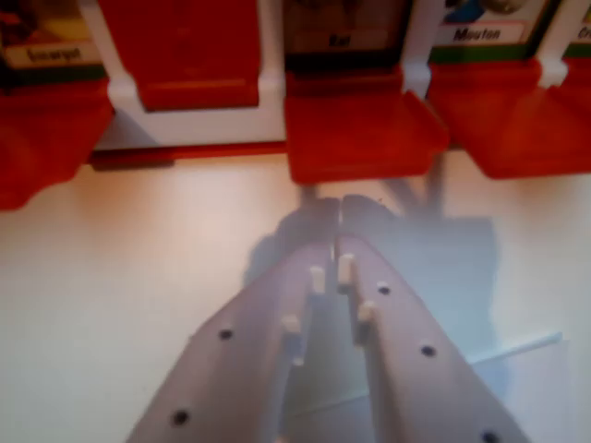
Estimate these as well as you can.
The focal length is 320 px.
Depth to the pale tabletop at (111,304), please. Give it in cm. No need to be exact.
approximately 9 cm
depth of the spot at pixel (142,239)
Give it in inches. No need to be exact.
approximately 4 in
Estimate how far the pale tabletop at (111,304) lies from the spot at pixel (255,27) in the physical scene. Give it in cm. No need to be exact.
approximately 8 cm
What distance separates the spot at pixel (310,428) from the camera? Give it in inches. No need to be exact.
approximately 4 in
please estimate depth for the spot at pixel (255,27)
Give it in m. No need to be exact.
approximately 0.06 m
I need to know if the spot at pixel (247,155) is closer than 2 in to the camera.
no
